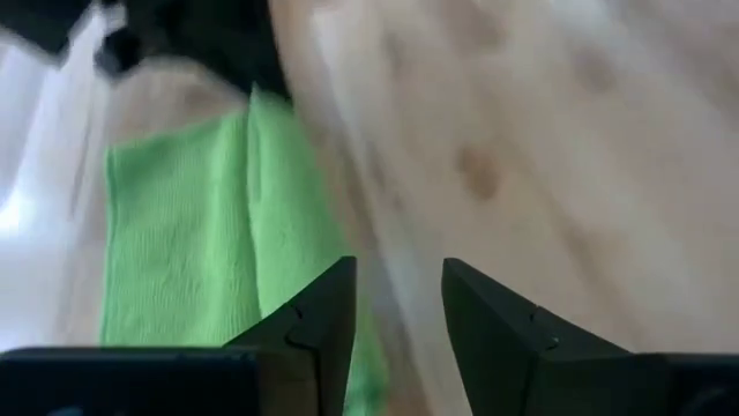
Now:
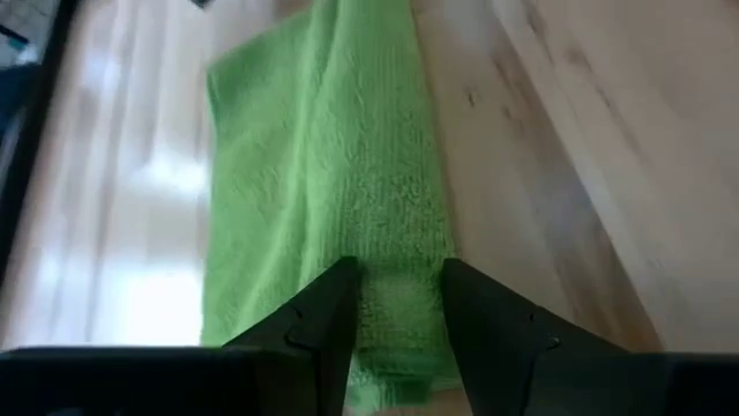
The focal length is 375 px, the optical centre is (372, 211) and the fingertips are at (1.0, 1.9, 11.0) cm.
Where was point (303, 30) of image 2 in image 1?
[207, 141]
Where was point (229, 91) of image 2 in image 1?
[130, 176]
